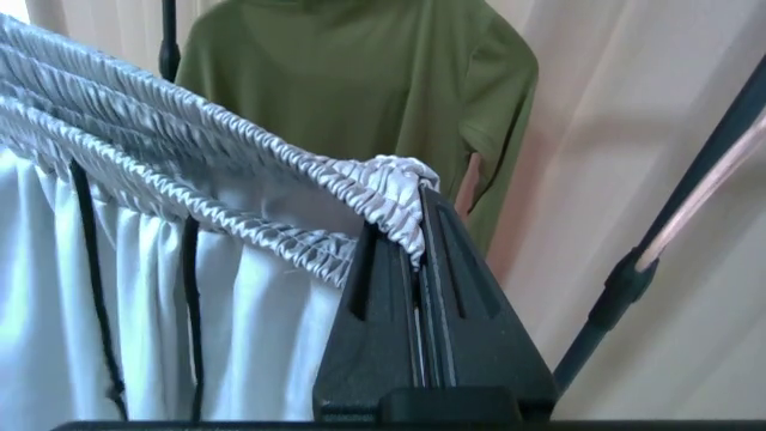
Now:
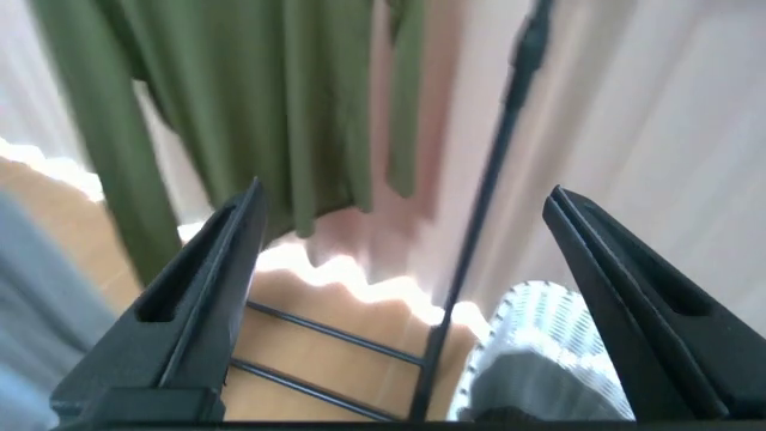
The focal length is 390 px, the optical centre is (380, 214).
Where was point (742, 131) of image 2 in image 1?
out of view
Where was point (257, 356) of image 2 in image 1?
out of view
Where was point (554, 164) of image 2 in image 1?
[623, 352]
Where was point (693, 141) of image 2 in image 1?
out of view
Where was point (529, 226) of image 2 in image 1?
[583, 406]
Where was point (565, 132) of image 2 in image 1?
[640, 324]
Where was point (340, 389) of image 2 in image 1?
out of view
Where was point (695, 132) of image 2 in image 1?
out of view
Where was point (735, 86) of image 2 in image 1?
out of view
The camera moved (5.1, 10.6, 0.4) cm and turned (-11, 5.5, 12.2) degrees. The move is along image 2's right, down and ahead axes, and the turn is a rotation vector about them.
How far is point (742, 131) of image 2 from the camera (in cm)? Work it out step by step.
Match in image 1: out of view, so can't triangulate
Depth ≈ 58.1 cm
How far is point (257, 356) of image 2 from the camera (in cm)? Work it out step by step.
Match in image 1: out of view, so can't triangulate
Depth ≈ 82.2 cm
